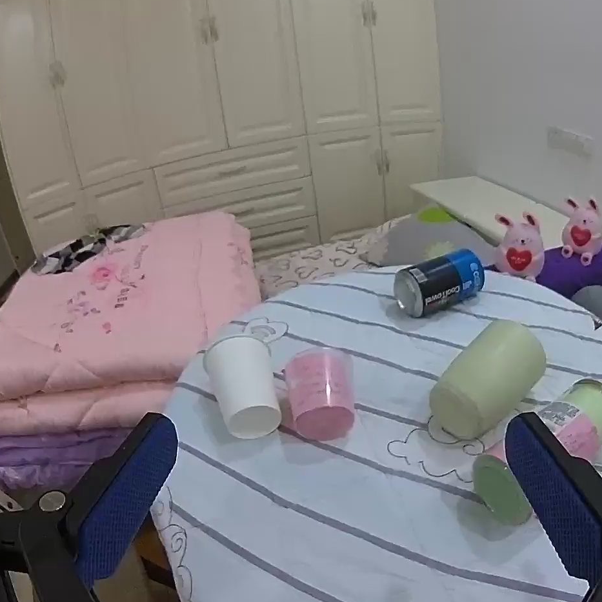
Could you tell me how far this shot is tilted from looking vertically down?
Roughly 59°
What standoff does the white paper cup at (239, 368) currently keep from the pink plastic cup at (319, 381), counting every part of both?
Roughly 10 millimetres
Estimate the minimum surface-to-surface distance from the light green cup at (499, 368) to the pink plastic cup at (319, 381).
Roughly 67 millimetres
